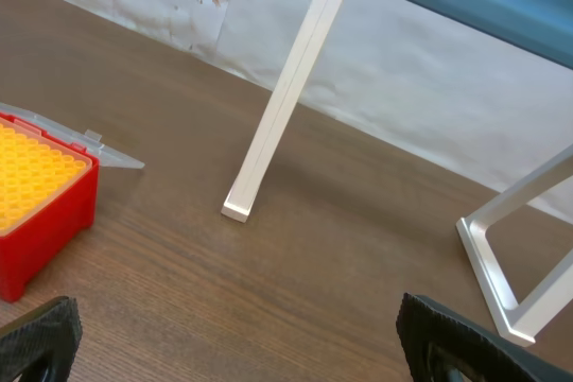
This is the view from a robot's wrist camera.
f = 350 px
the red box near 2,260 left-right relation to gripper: left
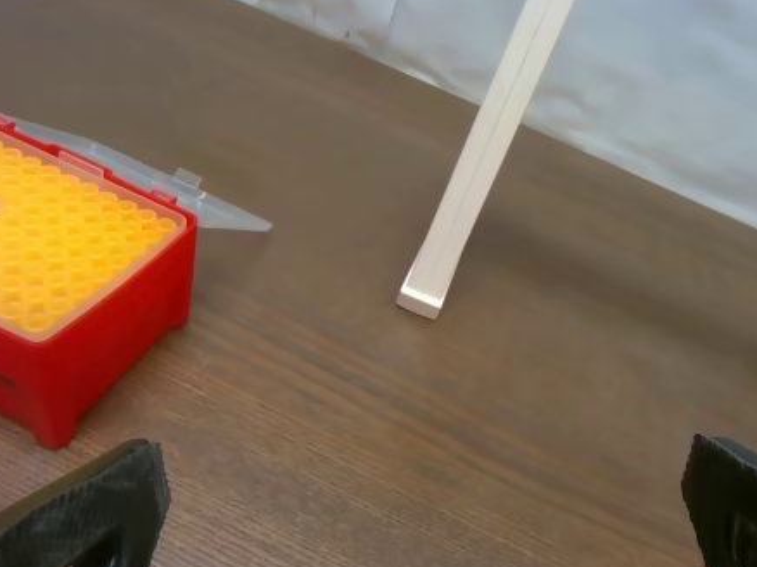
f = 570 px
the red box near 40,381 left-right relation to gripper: left
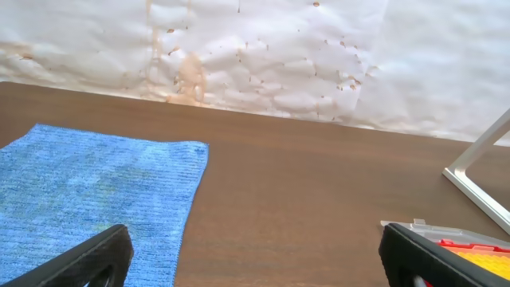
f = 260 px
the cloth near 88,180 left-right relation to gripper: left
